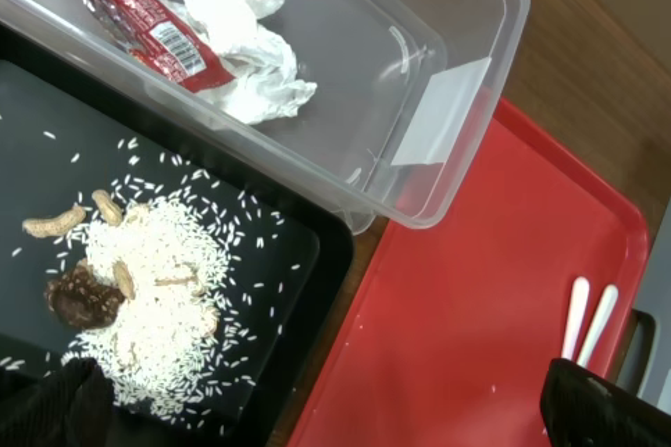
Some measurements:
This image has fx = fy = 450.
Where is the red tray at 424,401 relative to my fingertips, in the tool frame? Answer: The gripper should go 8.3 centimetres right, 23.5 centimetres down and 20.7 centimetres forward.
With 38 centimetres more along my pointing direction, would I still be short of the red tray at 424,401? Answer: no
